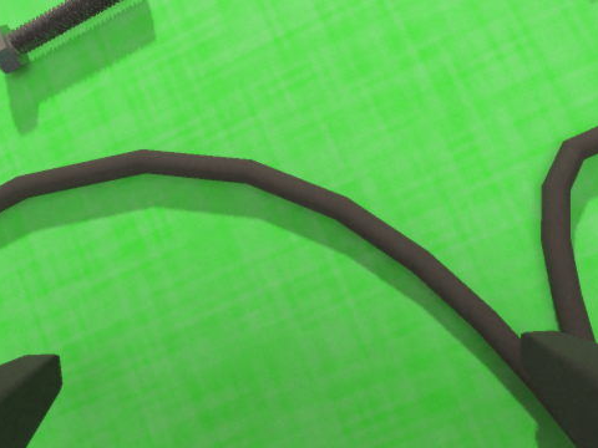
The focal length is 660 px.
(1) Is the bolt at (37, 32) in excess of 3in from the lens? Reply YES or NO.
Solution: YES
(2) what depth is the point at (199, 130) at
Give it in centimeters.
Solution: 14.4
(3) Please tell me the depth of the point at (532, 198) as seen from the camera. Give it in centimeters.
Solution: 13.0
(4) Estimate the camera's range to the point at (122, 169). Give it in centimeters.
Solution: 14.1
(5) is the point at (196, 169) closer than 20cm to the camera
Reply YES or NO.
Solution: YES
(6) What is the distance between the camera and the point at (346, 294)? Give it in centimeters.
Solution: 13.5
